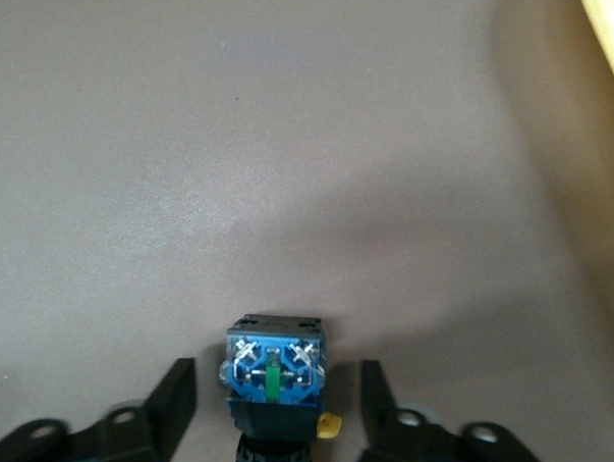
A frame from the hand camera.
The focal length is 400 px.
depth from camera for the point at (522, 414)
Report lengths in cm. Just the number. 15.8
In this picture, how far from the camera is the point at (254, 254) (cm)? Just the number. 16.5
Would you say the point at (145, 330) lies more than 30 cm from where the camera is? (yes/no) No.
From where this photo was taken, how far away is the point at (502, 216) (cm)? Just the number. 15.5
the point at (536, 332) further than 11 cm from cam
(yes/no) Yes.
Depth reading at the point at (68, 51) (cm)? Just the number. 17.0
